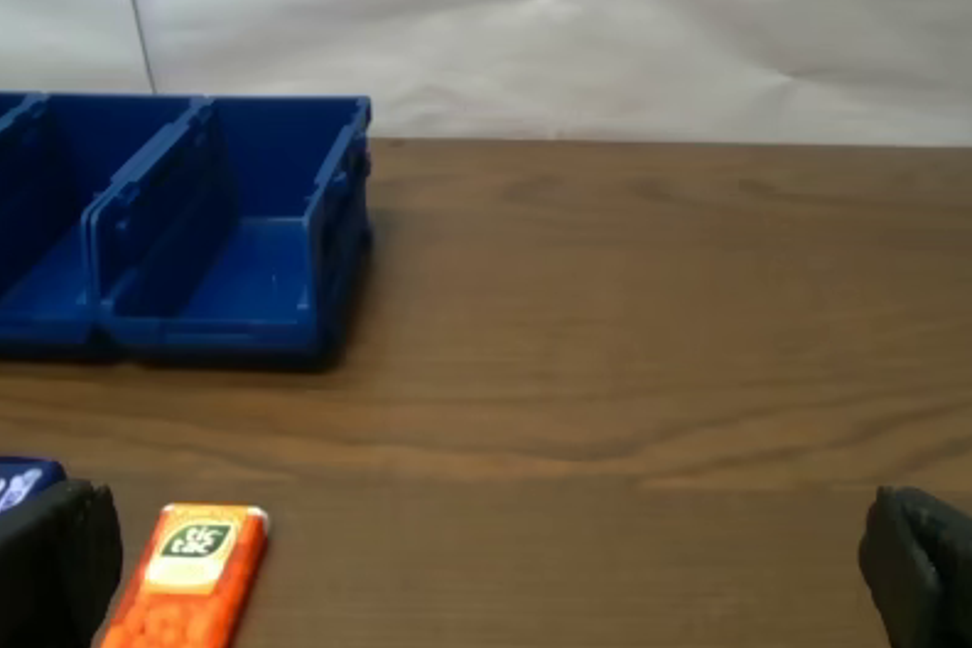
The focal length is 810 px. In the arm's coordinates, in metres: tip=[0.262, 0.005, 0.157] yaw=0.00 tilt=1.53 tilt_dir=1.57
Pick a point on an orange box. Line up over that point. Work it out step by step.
Orange box: at (177, 612)
Spot straight below the gripper: below the picture
Offset right in the picture ≈ -0.103 m
Offset up in the picture ≈ 0.087 m
Picture right, in the arm's axes = (cos(yaw), sin(yaw)) = (cos(0.00), sin(0.00)) = (1.000, 0.000)
Picture up, in the arm's axes = (-sin(yaw), cos(yaw)) = (0.000, 1.000)
Move = offset right * picture right + offset up * picture up = -0.103 * (1.000, 0.000) + 0.087 * (0.000, 1.000) = (-0.103, 0.087) m
Target = tip + move = (0.262, 0.005) + (-0.103, 0.087) = (0.159, 0.092) m
Length of the move = sqrt((-0.103)^2 + 0.087^2) = 0.135 m
Lined up to begin with (within 0.02 m)? 0.135 >= 0.02, so no
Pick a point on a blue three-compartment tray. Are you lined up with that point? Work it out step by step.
Blue three-compartment tray: at (141, 224)
Spot straight below the gripper: below the picture
Offset right in the picture ≈ -0.174 m
Offset up in the picture ≈ 0.259 m
Picture right, in the arm's axes = (cos(yaw), sin(yaw)) = (cos(0.00), sin(0.00)) = (1.000, 0.000)
Picture up, in the arm's axes = (-sin(yaw), cos(yaw)) = (0.000, 1.000)
Move = offset right * picture right + offset up * picture up = -0.174 * (1.000, 0.000) + 0.259 * (0.000, 1.000) = (-0.174, 0.259) m
Target = tip + move = (0.262, 0.005) + (-0.174, 0.259) = (0.088, 0.264) m
Length of the move = sqrt((-0.174)^2 + 0.259^2) = 0.312 m
Lined up (within 0.02 m)? 0.312 >= 0.02, so no
